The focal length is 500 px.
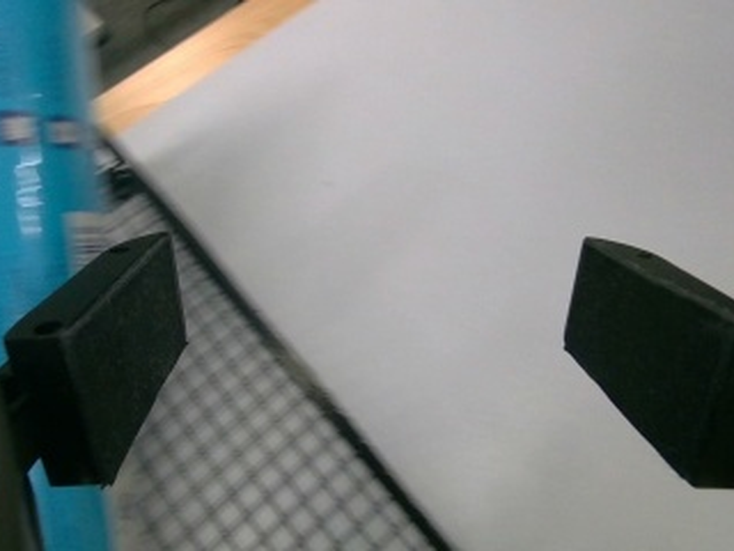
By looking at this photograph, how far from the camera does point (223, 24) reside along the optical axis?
37.1 centimetres

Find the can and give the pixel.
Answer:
[3,173]

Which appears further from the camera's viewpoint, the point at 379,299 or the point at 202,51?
the point at 202,51

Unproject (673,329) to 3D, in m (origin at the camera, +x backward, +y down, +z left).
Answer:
(-0.077, 0.008, -0.046)

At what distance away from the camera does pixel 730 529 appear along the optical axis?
23.7 cm

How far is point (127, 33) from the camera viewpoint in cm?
115.1

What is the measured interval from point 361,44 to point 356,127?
0.074 m

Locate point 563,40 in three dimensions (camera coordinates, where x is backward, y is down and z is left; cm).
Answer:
(-35.1, -16.4, -13.6)

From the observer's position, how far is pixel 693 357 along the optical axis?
7.4cm

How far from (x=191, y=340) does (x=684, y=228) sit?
28.6 centimetres

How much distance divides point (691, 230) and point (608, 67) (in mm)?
126

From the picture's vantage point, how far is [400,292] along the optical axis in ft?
0.927

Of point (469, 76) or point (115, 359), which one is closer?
point (115, 359)

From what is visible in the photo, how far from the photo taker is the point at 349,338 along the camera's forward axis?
27.3 centimetres

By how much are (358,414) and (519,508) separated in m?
0.089

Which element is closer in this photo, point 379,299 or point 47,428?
point 47,428

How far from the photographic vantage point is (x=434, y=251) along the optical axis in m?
0.292

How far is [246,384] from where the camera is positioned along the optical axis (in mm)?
263
